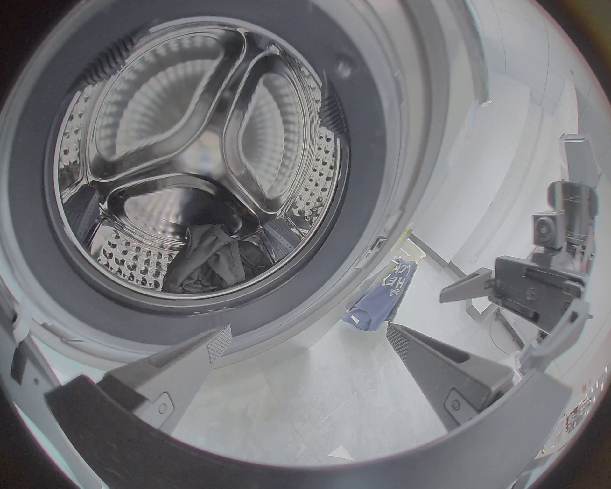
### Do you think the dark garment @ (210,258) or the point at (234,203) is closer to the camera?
dark garment @ (210,258)

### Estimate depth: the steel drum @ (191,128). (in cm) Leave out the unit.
21.1

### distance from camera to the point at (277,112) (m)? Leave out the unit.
0.290

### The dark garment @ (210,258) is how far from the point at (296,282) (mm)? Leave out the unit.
138

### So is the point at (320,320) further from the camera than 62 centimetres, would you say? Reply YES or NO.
NO

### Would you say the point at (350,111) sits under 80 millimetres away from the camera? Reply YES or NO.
NO

